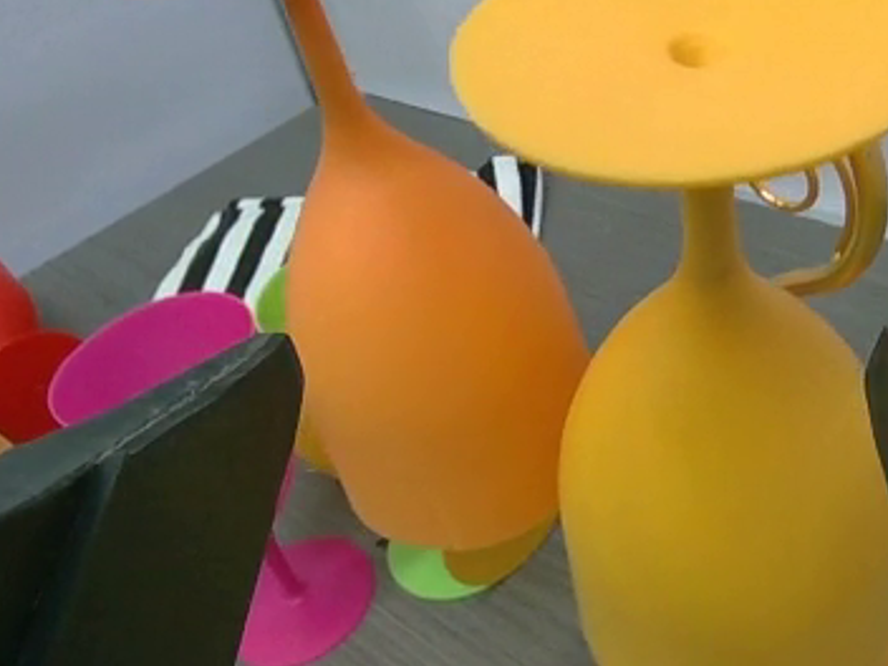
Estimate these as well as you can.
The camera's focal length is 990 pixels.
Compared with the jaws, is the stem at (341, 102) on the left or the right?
Left.
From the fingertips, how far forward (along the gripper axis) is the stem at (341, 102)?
Roughly 9.6 centimeters.
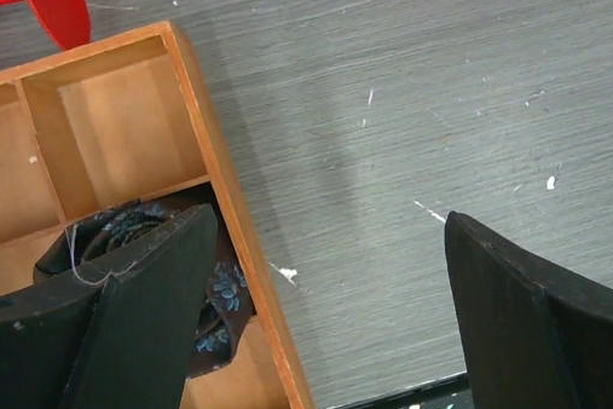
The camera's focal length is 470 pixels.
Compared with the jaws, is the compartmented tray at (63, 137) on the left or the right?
Left.
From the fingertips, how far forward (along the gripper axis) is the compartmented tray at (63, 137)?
Roughly 10.7 centimeters.
